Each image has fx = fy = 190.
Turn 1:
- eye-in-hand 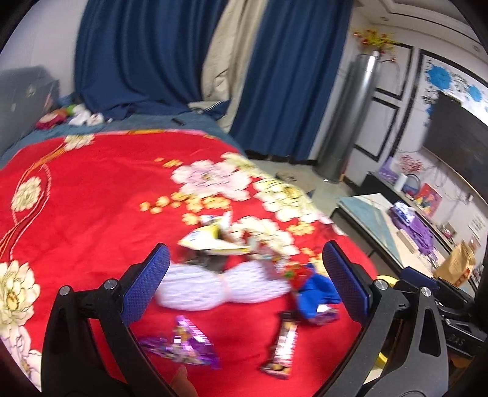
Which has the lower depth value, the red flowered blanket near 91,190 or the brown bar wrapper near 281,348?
The brown bar wrapper is closer to the camera.
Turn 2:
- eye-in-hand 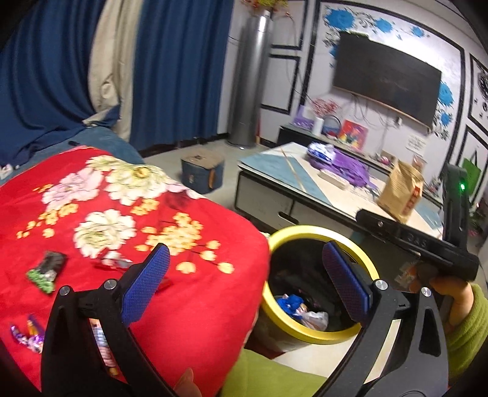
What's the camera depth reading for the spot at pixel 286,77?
Around 2.004 meters.
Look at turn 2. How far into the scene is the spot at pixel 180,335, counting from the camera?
Roughly 0.137 meters.
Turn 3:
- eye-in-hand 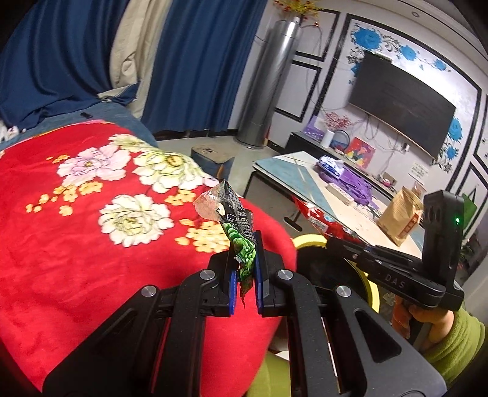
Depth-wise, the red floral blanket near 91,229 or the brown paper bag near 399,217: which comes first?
That's the red floral blanket.
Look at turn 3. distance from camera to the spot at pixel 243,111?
Roughly 2.429 meters.
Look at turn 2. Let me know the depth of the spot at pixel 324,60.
The depth is 1.639 meters.
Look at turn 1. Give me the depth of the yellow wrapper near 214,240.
Somewhere near 0.212 meters.
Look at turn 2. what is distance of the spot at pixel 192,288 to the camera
Looks like 0.184 meters.
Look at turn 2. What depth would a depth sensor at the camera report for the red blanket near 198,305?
Roughly 0.170 meters from the viewpoint.
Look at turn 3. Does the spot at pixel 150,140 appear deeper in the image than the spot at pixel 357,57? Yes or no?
No
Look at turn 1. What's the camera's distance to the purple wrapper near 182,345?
Looks like 0.123 meters.
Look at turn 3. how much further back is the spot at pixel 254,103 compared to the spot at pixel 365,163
Just about 0.365 meters.
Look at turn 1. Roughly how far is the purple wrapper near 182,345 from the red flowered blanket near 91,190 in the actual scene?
Best guess: 0.293 meters.
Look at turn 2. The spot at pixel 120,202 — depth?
Roughly 0.288 meters from the viewpoint.
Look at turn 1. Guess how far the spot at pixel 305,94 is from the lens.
The camera is 1.814 meters from the spot at pixel 305,94.
